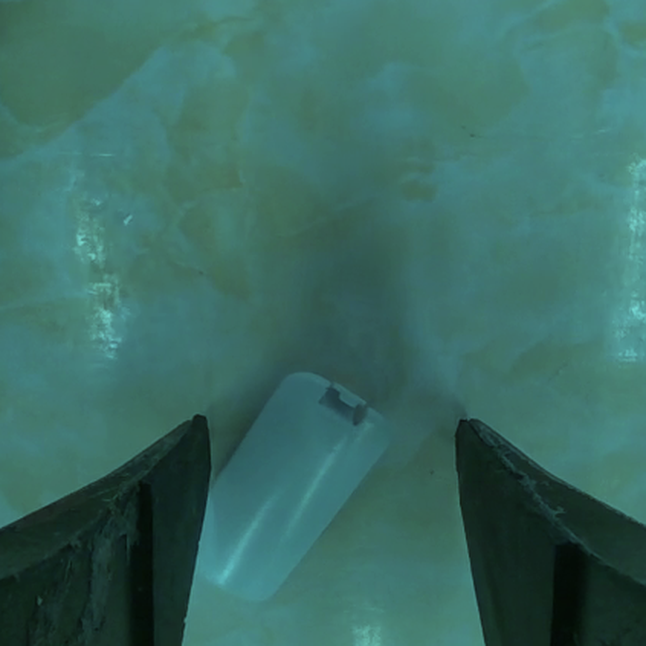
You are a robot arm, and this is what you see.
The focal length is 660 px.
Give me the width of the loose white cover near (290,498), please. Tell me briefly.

The breadth of the loose white cover near (290,498) is about 2.8 centimetres.

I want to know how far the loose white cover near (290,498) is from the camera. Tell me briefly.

In camera coordinates, the loose white cover near (290,498) has a depth of 15.1 centimetres.

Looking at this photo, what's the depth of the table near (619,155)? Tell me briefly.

The camera is separated from the table near (619,155) by 13.4 centimetres.

